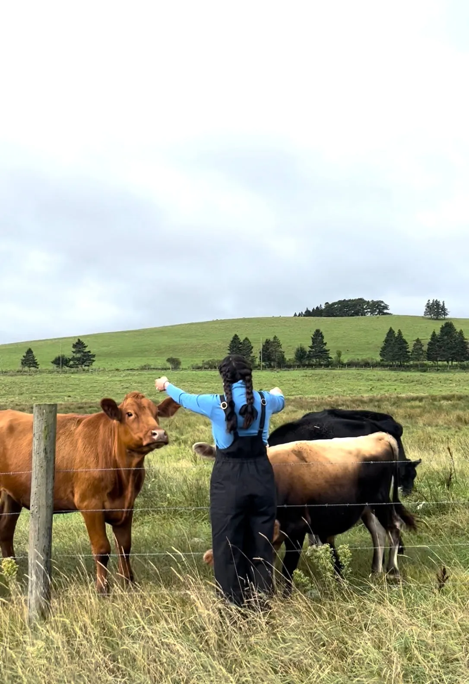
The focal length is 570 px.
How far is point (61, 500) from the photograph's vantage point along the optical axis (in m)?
5.61

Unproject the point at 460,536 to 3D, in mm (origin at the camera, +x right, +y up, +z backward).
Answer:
(2653, -2292, -6672)

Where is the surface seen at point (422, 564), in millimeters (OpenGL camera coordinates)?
(1939, -2296, -5863)

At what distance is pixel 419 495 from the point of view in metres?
8.48

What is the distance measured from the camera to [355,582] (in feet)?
17.7

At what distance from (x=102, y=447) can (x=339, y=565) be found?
2770 millimetres

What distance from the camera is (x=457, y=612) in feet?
12.7

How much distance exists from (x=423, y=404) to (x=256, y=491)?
2696 centimetres

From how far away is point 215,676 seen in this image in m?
3.41

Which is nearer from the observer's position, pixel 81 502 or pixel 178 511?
pixel 81 502

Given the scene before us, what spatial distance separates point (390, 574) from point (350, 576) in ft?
1.22

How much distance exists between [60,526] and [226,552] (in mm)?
4550

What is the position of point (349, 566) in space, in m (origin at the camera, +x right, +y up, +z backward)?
(1.20, -2.35, -5.95)

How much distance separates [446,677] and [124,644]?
2.03 metres

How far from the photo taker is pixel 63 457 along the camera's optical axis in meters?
5.75

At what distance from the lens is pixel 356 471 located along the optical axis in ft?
19.7

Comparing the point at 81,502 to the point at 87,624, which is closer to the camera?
the point at 87,624

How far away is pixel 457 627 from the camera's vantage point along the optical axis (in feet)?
12.2

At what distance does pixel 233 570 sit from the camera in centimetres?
423

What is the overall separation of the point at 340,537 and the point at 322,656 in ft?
12.7

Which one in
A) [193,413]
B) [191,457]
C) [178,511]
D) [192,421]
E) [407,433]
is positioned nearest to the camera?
[178,511]

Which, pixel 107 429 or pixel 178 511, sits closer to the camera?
pixel 107 429

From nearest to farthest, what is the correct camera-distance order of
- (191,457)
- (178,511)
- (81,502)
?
(81,502), (178,511), (191,457)
